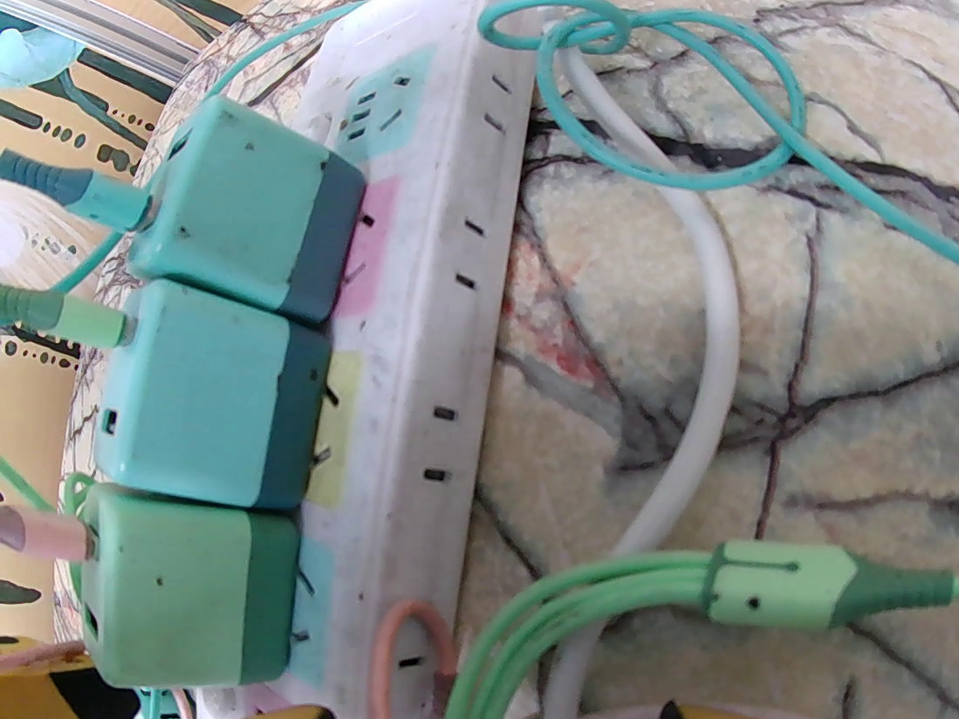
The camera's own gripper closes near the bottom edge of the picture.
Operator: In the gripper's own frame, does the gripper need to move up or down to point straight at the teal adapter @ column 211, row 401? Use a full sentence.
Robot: For pointing at the teal adapter @ column 211, row 401, the required vertical shift in the gripper frame is up.
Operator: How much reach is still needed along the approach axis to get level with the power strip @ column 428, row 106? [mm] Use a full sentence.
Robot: Only counting the approach direction, the power strip @ column 428, row 106 is forward of the fingertip plane by 86 millimeters.
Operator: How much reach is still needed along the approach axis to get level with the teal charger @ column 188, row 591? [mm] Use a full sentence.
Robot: Only counting the approach direction, the teal charger @ column 188, row 591 is forward of the fingertip plane by 13 millimeters.
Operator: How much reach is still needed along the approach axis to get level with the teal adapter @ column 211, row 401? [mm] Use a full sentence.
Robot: Only counting the approach direction, the teal adapter @ column 211, row 401 is forward of the fingertip plane by 34 millimeters.
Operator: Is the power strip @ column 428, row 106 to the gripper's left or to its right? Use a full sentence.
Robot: In this image, the power strip @ column 428, row 106 sits on the gripper's left.
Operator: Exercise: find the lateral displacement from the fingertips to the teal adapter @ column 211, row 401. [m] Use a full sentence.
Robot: Measured left/right from the fingertips, the teal adapter @ column 211, row 401 sits 0.059 meters to the left.
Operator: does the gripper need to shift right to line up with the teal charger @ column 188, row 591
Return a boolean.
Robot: false
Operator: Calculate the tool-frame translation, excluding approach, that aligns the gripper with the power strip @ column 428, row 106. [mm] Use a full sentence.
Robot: The in-plane displacement from the gripper axis to the power strip @ column 428, row 106 amounts to 20 millimeters to the left and 90 millimeters up.
